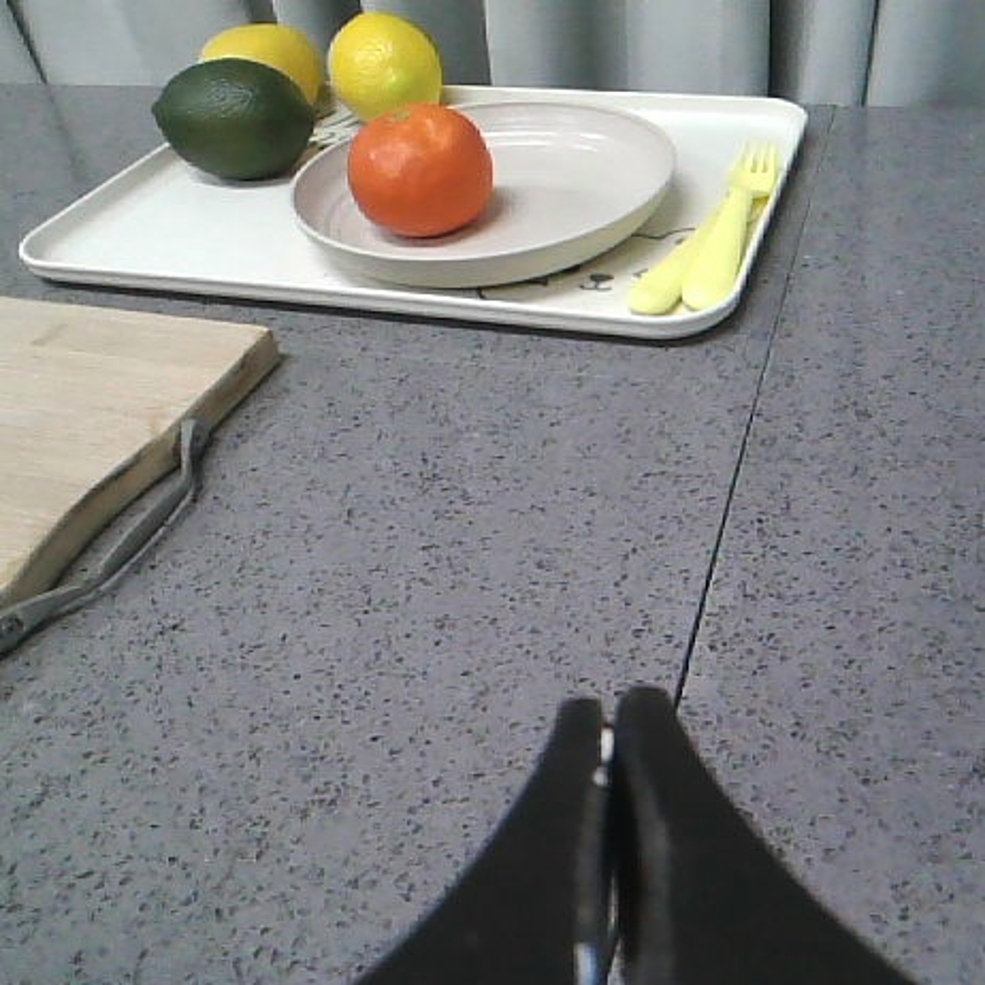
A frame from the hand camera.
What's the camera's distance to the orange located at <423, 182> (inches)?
Maybe 19.9 in.
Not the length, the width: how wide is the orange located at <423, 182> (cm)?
About 6.9 cm, judging by the image.
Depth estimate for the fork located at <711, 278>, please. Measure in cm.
47.6 cm from the camera.
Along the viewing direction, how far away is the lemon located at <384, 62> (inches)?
24.5 in, roughly.
